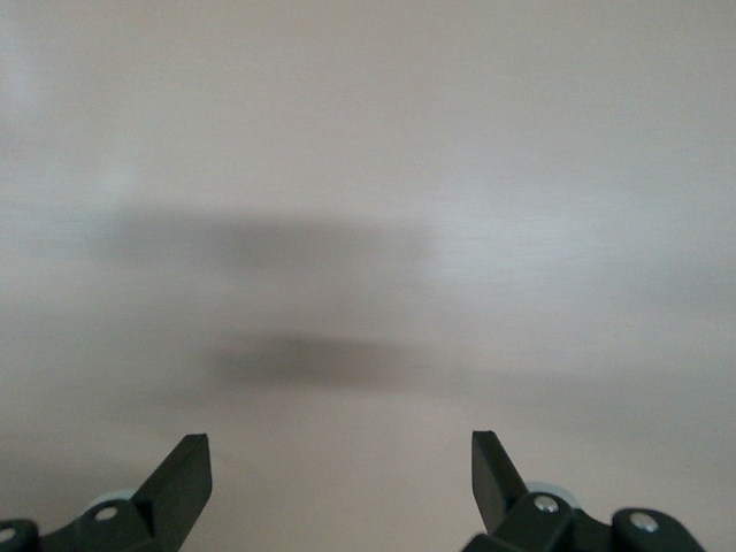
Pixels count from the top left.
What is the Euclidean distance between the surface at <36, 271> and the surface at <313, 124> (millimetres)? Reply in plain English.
The segment joining the surface at <36, 271> and the surface at <313, 124> has a length of 211 mm.
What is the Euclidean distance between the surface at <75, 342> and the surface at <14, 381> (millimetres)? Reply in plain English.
The segment joining the surface at <75, 342> and the surface at <14, 381> has a length of 53 mm.
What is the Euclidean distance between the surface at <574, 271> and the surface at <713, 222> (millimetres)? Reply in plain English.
The segment joining the surface at <574, 271> and the surface at <713, 222> has a length of 91 mm.
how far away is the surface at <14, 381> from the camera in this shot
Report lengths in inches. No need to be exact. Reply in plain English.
The depth of the surface at <14, 381> is 12 in.
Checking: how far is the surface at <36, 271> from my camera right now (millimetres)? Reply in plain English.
The camera sees the surface at <36, 271> at a depth of 297 mm.
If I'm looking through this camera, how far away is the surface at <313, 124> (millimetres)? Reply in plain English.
From where the picture was taken, the surface at <313, 124> is about 281 mm away.
